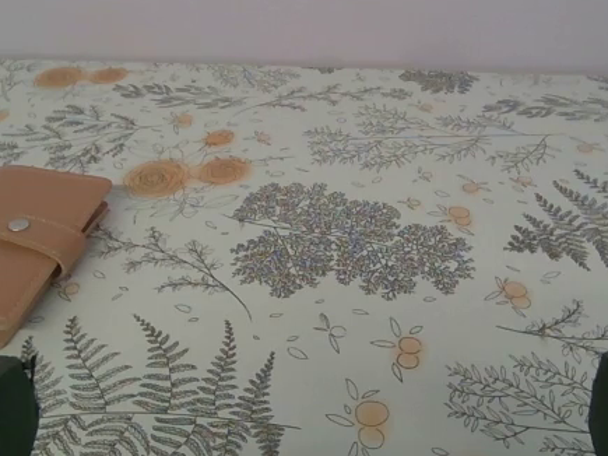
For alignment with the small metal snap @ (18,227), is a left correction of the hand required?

yep

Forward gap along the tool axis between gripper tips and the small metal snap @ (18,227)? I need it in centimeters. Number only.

17.6

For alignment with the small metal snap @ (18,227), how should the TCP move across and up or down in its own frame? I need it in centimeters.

left by 14.6; down by 7.6

